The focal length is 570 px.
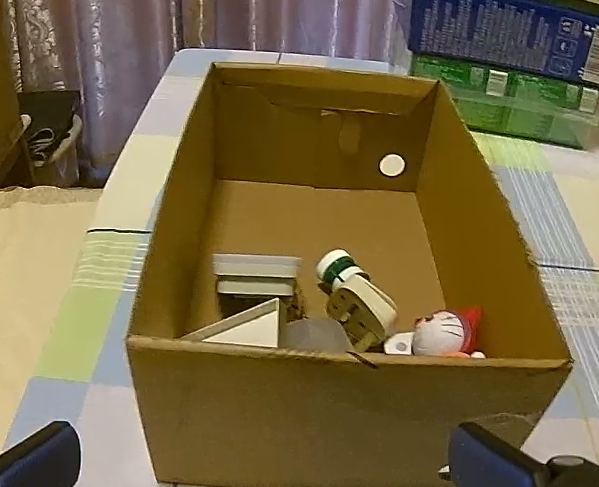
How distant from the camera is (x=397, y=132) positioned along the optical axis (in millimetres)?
535

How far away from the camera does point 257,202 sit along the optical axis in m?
0.546

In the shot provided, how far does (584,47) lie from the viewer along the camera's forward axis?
61.1 cm

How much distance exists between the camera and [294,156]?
55.3cm

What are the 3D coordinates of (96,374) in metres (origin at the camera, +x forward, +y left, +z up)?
(0.376, 0.143, -0.091)

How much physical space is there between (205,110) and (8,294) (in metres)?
0.525

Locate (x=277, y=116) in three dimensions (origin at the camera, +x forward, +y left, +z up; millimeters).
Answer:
(526, 20, 119)

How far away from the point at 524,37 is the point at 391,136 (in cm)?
24.7

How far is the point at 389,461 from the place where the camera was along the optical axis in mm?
295

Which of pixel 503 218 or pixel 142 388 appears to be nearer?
pixel 142 388

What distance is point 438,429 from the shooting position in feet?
0.901

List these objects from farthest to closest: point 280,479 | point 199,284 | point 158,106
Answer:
point 158,106 > point 199,284 > point 280,479

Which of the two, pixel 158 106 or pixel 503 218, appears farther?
pixel 158 106

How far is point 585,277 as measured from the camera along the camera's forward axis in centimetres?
50.6

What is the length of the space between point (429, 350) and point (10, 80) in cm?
122.6

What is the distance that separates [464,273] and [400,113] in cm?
17.6

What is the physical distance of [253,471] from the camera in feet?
0.991
